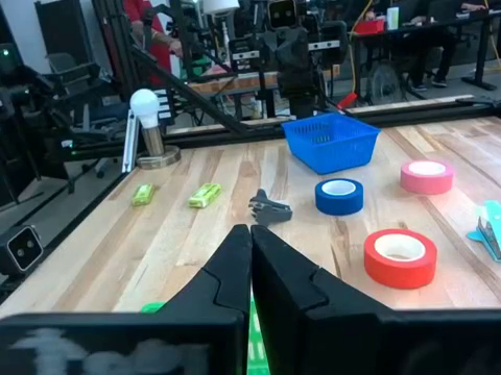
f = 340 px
(1) Could you tell me the width of the blue tape roll @ x=340, y=193? Report lengths in inches. Round it.
Solution: About 2 in.
(2) Who's farther from the camera here, the red tape roll @ x=400, y=251 or the blue tape roll @ x=340, y=193?
Solution: The blue tape roll, I'd say.
(3) Of the green basket @ x=257, y=358 and the pink tape roll @ x=426, y=173, which is a longer way from the camera?
Solution: The pink tape roll sits farther back.
